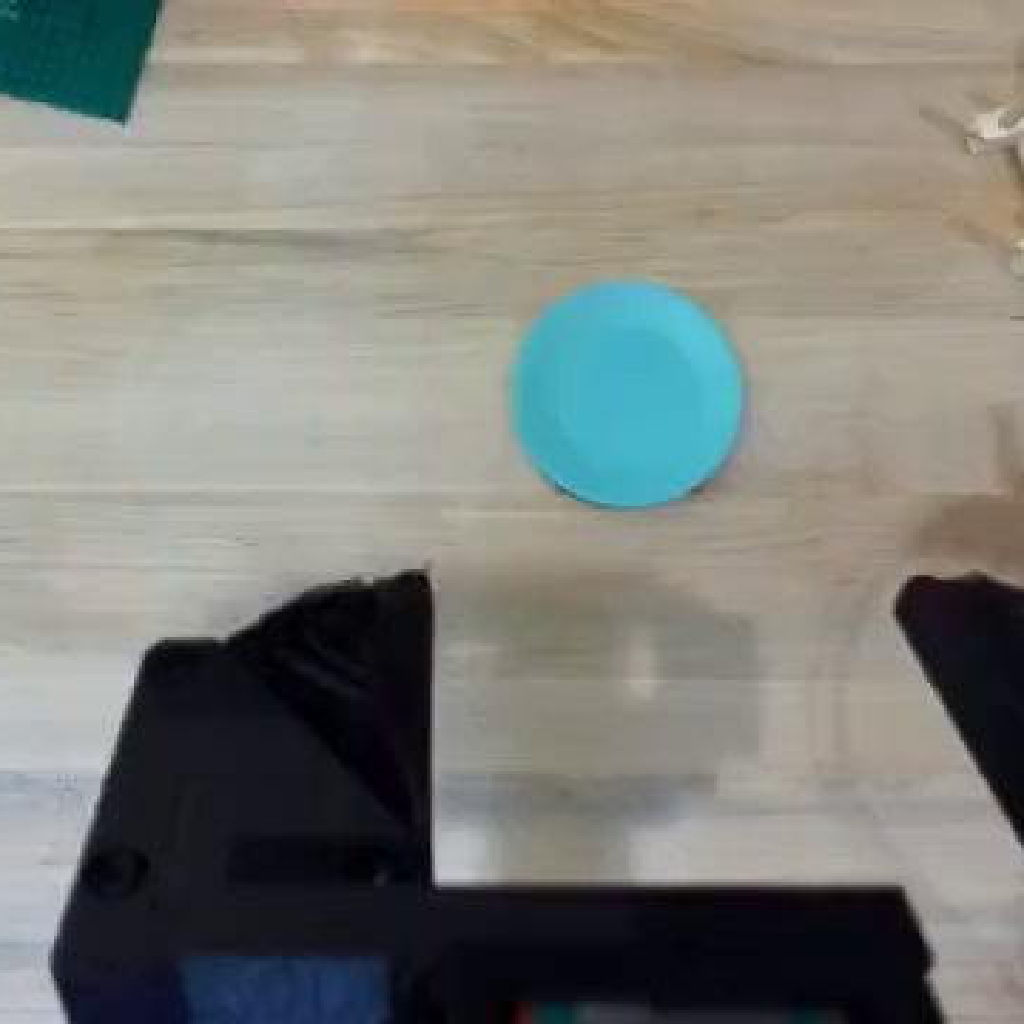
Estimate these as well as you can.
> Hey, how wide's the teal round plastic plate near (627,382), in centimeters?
11.4 centimeters.
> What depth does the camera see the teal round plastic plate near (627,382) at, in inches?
20.4 inches.
